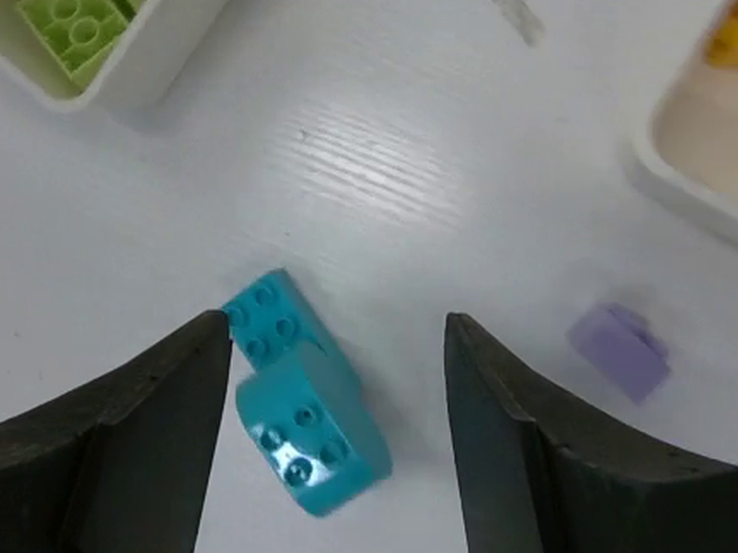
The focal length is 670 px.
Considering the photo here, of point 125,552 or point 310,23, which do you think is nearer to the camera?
point 125,552

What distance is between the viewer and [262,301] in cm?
28.7

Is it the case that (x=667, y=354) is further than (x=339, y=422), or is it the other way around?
(x=667, y=354)

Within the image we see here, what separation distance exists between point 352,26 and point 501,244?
0.379ft

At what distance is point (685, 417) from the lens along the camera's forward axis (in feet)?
0.92

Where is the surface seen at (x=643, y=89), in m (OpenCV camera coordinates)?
(0.112, -0.077, 0.272)

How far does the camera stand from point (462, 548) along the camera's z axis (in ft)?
0.99

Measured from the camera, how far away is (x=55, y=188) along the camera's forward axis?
321 mm

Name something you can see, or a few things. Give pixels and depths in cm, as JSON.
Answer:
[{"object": "loose purple lego", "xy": [619, 347], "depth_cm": 26.0}]

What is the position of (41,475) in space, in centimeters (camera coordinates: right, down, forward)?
(-3.3, 2.0, 6.7)

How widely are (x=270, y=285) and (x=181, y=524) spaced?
17.4 centimetres

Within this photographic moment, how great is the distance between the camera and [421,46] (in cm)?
28.5

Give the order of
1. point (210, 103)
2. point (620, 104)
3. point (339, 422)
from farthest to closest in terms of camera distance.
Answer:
point (210, 103), point (620, 104), point (339, 422)

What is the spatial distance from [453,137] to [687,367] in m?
0.14

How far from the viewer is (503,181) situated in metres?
0.28

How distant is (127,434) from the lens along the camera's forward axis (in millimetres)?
89

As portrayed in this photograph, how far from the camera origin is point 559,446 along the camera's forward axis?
3.07 inches

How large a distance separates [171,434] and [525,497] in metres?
0.06
